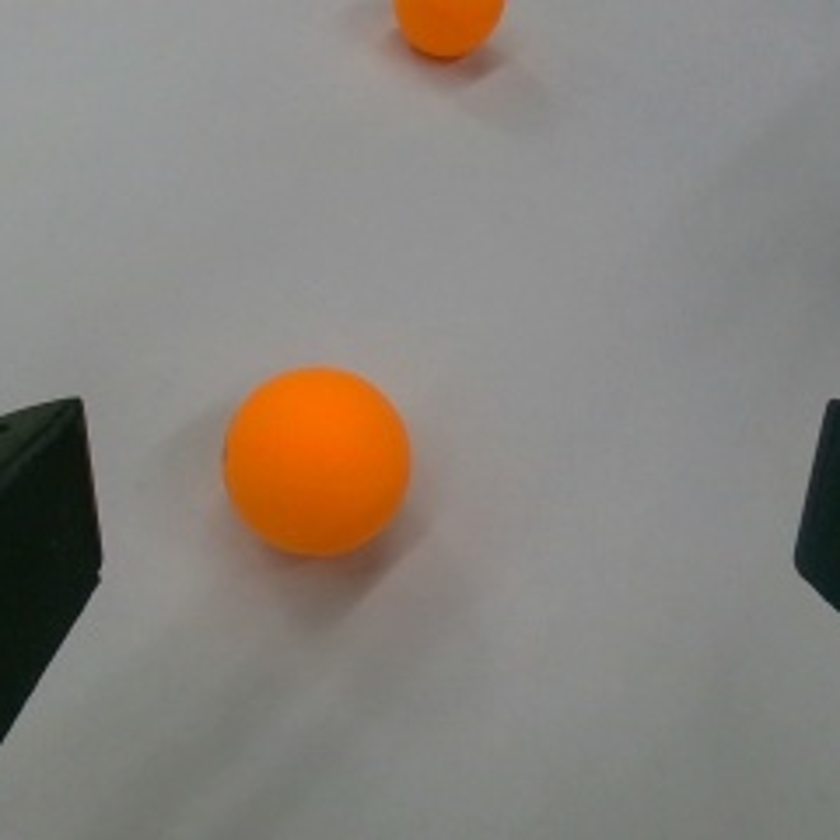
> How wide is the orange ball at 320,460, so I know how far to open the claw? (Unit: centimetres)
3.7 cm
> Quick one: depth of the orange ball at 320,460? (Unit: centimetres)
14.9 cm
